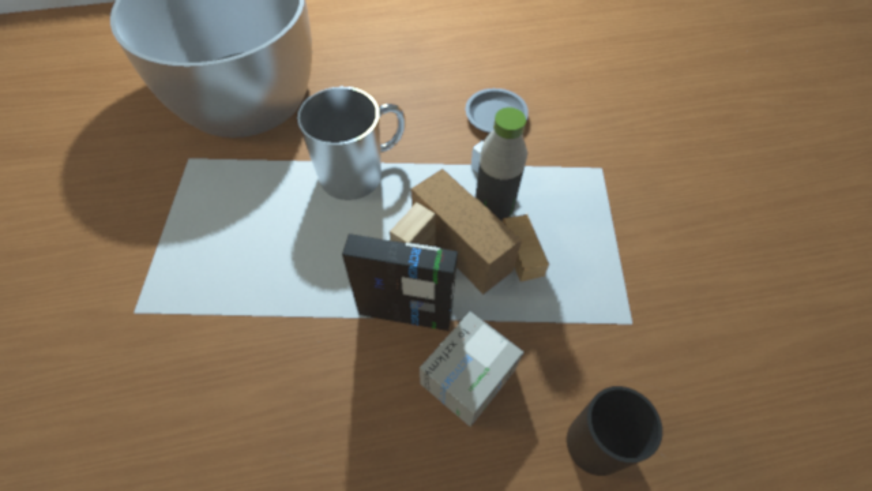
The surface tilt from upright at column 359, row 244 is 90°.
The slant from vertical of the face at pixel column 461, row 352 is 90°.
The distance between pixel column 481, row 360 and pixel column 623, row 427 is 14.5 cm.
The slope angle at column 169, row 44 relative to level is 77°.
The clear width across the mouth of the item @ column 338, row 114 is 8.4 cm.
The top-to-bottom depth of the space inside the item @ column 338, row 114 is 9.8 cm.
